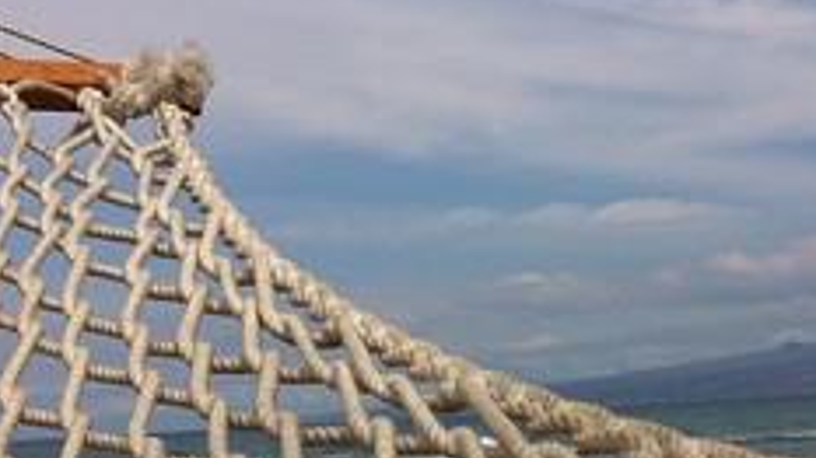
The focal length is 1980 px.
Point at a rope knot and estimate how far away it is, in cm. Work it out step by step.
Location: (162, 82)
Opposite edges: (103, 106), (211, 68)
Size in the image = sqrt((211 - 103)^2 + (106 - 68)^2) = 114 px
Real size: about 11.0 cm
Depth = focal length * real size / size in the image = 1980 * 11.0 / 114 = 191.1 cm
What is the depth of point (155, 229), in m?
1.80
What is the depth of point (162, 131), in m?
1.88
